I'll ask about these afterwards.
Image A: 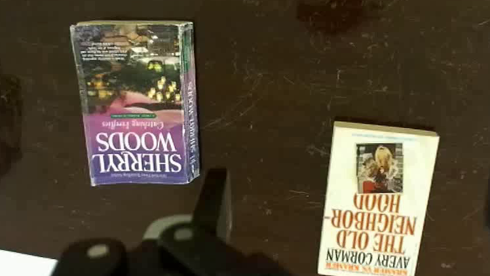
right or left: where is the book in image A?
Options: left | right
left
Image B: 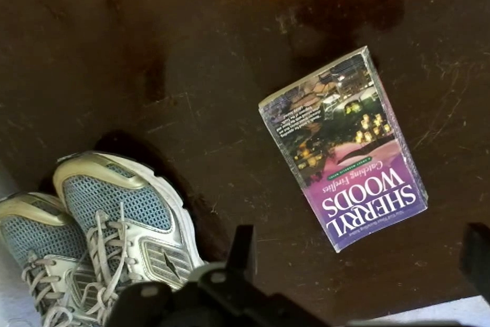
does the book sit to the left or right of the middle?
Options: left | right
right
